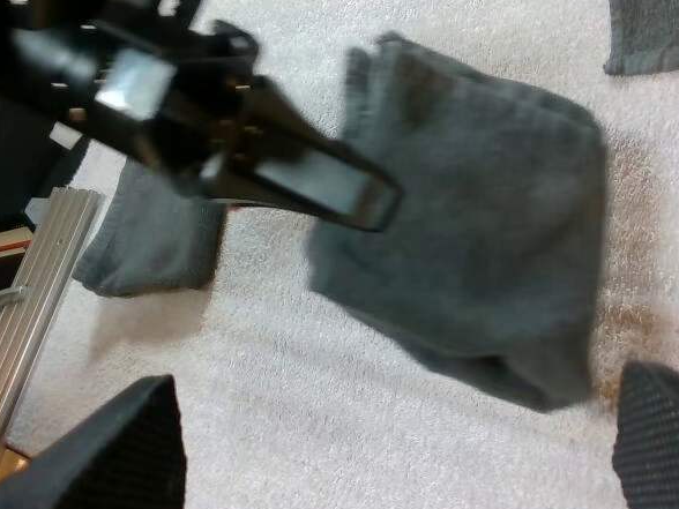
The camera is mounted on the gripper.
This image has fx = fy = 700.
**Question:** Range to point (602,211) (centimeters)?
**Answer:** 39.2 cm

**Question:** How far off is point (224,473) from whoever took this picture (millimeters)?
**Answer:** 513 mm

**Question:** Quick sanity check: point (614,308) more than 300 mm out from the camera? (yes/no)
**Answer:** yes

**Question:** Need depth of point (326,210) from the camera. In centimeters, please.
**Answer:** 28.5 cm

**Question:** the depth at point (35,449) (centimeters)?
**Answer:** 65.3 cm

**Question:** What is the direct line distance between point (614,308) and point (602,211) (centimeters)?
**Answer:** 5.4 cm

